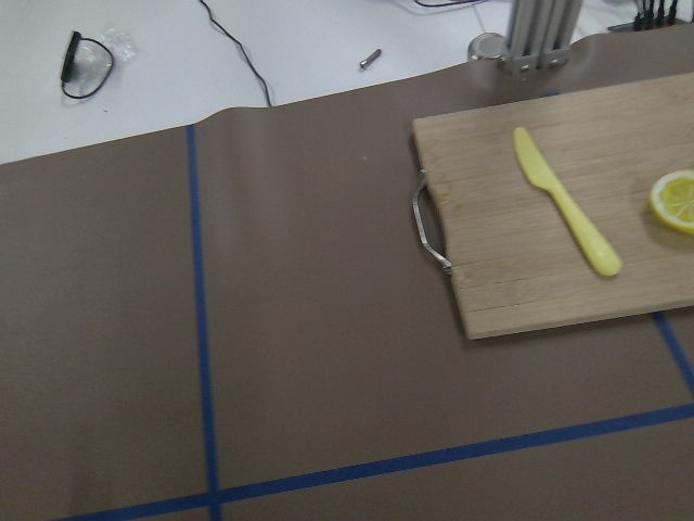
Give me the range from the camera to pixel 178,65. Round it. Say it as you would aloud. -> Thirty-one inches
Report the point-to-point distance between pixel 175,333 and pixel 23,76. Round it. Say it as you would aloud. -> Twenty-four inches
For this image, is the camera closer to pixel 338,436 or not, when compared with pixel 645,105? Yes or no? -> Yes
